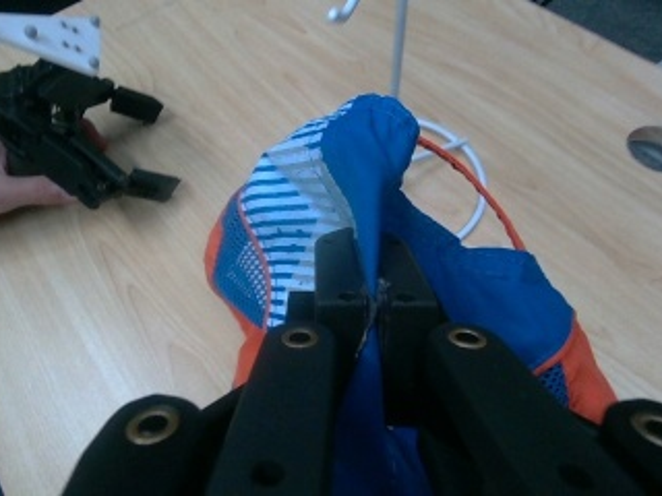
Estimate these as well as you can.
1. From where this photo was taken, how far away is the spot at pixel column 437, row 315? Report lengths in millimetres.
79 millimetres
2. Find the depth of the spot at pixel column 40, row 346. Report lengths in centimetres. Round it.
31 centimetres
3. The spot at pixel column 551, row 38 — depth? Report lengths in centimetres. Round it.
44 centimetres
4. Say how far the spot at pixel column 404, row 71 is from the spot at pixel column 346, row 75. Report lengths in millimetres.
55 millimetres
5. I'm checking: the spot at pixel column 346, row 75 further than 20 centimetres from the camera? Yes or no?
yes
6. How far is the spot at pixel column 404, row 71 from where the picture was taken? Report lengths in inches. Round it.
17 inches
